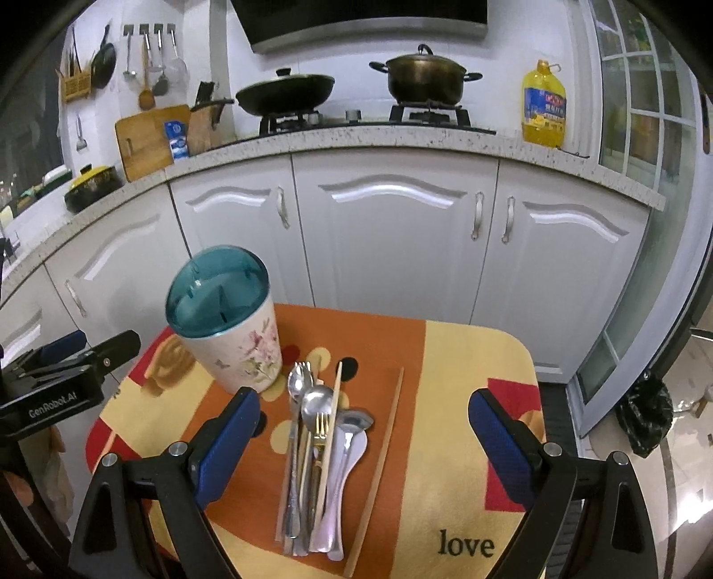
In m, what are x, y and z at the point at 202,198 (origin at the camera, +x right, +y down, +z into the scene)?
(-0.452, -0.340, 0.646)

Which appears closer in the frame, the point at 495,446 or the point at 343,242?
the point at 495,446

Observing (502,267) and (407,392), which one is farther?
(502,267)

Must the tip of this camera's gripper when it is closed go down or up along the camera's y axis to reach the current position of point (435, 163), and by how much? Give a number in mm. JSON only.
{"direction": "up", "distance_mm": 341}

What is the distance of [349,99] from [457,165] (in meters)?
0.716

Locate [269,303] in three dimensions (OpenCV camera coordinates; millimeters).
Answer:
(-90, -13, 266)

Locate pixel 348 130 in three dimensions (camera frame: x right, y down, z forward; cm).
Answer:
(-2.1, -36.3, 44.8)

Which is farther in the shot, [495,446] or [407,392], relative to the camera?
[407,392]

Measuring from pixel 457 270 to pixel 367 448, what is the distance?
0.489 m

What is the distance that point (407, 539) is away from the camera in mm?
176

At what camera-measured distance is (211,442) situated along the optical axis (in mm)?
71

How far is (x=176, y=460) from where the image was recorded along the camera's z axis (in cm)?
6.1

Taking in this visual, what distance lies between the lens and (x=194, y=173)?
1.945 feet

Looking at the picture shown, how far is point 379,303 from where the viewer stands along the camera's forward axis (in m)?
0.739

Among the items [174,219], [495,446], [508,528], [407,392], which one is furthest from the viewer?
[174,219]

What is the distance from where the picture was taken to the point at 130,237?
0.547m

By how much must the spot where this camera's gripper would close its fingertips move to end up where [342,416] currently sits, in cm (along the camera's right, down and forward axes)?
(-1.9, 6.6, 14.2)

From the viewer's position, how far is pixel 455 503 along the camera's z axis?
0.646 ft

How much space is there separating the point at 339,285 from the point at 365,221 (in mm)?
204

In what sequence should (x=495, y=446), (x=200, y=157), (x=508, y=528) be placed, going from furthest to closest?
(x=200, y=157)
(x=508, y=528)
(x=495, y=446)

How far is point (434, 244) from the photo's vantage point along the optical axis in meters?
0.586

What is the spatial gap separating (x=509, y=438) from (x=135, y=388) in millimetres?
459

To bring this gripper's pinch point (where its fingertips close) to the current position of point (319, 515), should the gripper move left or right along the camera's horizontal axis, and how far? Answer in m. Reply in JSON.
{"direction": "left", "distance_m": 0.035}

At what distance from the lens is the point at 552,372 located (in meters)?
0.745

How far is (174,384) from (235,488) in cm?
18.4

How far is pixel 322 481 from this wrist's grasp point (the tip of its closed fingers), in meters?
0.145

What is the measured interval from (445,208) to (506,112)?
26.41 inches
